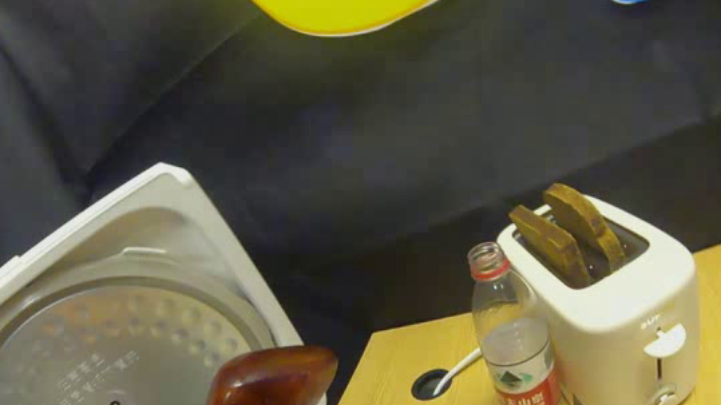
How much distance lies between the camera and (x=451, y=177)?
555 millimetres

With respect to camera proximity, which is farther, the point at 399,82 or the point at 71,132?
the point at 71,132

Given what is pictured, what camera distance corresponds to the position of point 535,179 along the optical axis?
50.7 cm

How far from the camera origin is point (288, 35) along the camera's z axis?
0.52 meters

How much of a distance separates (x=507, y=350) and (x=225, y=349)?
0.23 metres

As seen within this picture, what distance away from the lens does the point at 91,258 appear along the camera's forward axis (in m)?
0.17

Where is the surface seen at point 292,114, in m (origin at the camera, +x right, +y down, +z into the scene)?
(-0.086, -0.138, 0.578)

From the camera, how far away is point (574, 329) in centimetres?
28.9

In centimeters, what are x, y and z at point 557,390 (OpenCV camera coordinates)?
(19.8, 17.6, 33.7)

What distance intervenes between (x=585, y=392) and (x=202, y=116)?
621 millimetres

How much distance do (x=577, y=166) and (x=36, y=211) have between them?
0.88m

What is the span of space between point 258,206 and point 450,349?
0.37 metres

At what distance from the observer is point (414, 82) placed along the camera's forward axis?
514 millimetres

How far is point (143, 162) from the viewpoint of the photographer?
0.65m

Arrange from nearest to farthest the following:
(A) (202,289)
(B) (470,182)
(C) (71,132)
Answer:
(A) (202,289) < (B) (470,182) < (C) (71,132)

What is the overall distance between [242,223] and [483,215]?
361 millimetres

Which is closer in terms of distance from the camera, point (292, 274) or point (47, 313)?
point (47, 313)

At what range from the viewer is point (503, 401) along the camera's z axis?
0.35 metres

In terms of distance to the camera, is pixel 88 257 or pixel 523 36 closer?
pixel 88 257

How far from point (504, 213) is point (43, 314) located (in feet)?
1.70

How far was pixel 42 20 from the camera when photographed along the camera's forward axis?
0.60 m

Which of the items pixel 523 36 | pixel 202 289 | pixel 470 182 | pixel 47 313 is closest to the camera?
pixel 47 313

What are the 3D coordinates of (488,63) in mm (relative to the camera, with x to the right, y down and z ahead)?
(161, -190, 472)
